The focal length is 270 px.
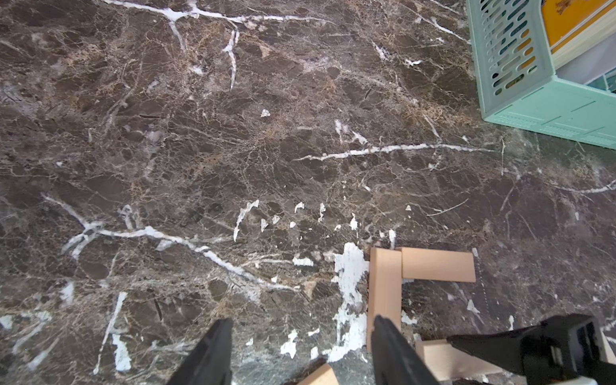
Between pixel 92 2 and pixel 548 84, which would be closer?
pixel 92 2

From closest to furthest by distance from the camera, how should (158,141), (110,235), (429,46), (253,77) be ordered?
(110,235), (158,141), (253,77), (429,46)

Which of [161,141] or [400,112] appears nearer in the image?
[161,141]

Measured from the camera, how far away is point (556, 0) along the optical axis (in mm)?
290

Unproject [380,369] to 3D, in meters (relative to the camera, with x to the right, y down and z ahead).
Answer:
(0.024, 0.055, 0.092)

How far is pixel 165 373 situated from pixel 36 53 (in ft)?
0.945

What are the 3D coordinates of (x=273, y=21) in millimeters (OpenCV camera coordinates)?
(-41, -190, 310)

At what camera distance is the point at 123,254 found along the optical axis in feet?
0.730

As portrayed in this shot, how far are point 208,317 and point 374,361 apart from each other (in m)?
0.176

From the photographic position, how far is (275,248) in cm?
25.7

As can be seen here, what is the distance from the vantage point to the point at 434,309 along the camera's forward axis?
0.289 metres

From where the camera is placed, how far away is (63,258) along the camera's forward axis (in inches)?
8.30

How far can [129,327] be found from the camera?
21.4 cm

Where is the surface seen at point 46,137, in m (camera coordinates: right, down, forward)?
(-0.225, -0.045, 0.224)

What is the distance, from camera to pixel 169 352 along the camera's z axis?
21.8 centimetres

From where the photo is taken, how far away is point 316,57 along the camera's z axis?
31.5cm

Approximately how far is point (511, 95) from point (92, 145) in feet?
1.500

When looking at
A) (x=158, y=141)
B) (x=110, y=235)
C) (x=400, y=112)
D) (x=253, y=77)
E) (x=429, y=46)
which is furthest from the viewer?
(x=429, y=46)

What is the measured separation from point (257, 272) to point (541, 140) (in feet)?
1.409

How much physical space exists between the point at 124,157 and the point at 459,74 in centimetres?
41.9

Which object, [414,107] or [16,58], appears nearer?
[16,58]

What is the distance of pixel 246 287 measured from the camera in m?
0.244

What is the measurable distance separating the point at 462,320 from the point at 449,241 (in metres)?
0.078
